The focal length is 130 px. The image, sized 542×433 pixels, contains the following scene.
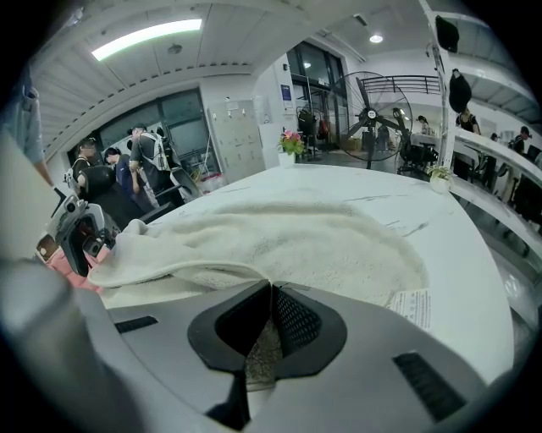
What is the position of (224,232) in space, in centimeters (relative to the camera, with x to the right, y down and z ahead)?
(-7.0, 2.1, 18.2)

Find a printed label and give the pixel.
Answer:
(415, 306)

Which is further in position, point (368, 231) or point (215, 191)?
point (215, 191)

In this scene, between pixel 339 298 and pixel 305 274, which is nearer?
pixel 339 298

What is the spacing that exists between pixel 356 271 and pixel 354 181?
0.952 ft

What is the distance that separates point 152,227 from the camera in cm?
24.7

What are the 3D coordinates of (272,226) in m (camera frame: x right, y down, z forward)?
(0.000, 0.010, 0.173)

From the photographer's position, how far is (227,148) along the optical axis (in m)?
2.220

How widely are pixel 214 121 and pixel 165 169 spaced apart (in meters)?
1.796

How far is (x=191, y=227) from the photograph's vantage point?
0.669ft

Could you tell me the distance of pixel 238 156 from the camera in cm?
239.5

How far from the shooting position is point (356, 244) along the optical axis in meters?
0.137

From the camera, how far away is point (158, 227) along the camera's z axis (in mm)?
227

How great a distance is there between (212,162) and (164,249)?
315.0 centimetres

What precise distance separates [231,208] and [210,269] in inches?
5.13

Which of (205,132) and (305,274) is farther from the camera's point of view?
(205,132)

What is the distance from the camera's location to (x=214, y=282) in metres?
0.120

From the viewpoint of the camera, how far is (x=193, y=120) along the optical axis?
7.160ft
